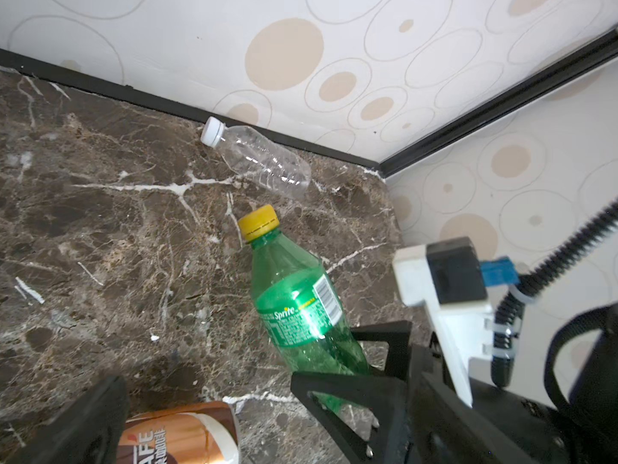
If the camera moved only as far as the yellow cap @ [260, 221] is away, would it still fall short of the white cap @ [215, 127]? yes
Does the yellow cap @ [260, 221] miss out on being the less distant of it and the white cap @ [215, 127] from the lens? no
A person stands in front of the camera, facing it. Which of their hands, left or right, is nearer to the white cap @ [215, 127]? right
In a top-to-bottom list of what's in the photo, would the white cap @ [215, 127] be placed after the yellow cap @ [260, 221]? no
